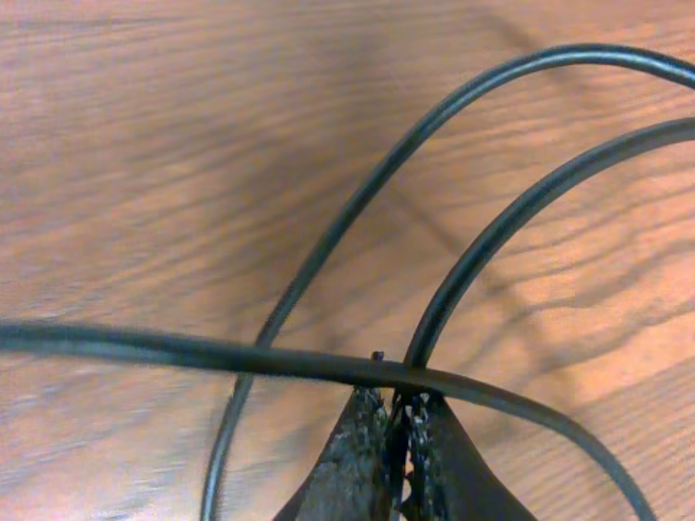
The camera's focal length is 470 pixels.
What's the camera depth reading for the point at x=620, y=307?
(A) 20.0 cm (B) 8.0 cm (C) 12.7 cm (D) 31.6 cm
A
Quick check: how far is the point at x=264, y=175 from the point at x=15, y=107?
(A) 8.7 cm (B) 17.9 cm (C) 2.0 cm (D) 4.2 cm
A
Between the point at x=217, y=271 and the point at x=462, y=491, which is at greater depth?
(A) the point at x=217, y=271 (B) the point at x=462, y=491
A
Check whether the distance from the camera to the point at x=239, y=322 exceeds 8 cm.
(A) Yes (B) No
A
how far is it the point at x=304, y=180 to the point at x=217, y=271
(A) 2.5 cm (B) 4.8 cm
B
The point at x=239, y=322 from the point at x=620, y=307, distance?
(A) 16.3 cm (B) 28.3 cm (C) 85.6 cm (D) 49.2 cm
A
Give me the depth of the point at x=264, y=175.
(A) 5.7 cm (B) 32.6 cm (C) 18.2 cm (D) 10.2 cm
C
What's the z-distance of the point at x=15, y=107 from the camera?
(A) 26.6 cm (B) 11.0 cm (C) 41.4 cm (D) 17.1 cm
D
